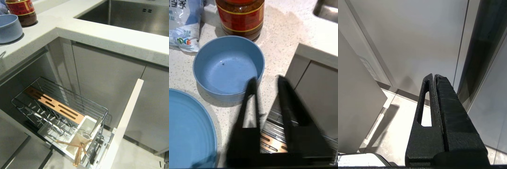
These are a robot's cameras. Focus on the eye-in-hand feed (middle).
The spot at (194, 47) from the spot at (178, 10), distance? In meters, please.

Approximately 0.073 m.

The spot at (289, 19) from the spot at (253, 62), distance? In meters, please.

Approximately 0.152 m.

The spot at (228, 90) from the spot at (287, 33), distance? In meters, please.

Approximately 0.187 m.

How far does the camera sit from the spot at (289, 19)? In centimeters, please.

Approximately 35.9 cm.

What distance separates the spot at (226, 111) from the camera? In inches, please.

Approximately 10.7 in.

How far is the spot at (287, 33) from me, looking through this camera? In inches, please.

Approximately 13.6 in.

